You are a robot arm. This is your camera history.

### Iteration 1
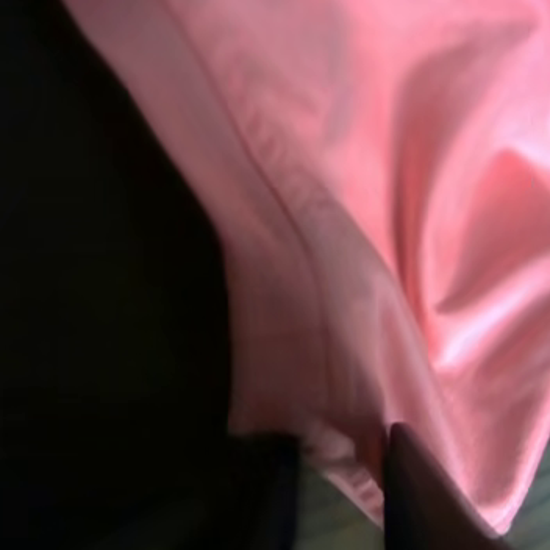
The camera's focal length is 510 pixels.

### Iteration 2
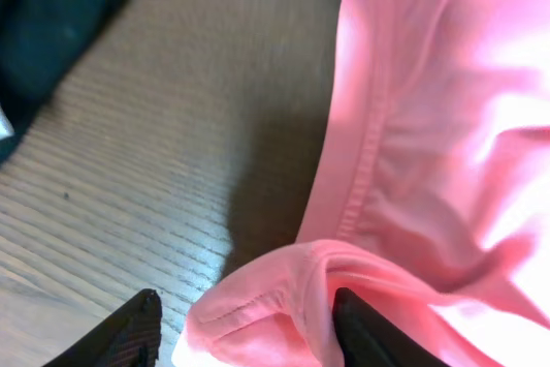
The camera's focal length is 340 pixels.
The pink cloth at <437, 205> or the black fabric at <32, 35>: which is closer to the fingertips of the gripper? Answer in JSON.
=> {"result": "pink cloth"}
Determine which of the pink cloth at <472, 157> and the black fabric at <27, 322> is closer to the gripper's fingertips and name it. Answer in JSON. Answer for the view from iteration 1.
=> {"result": "black fabric"}
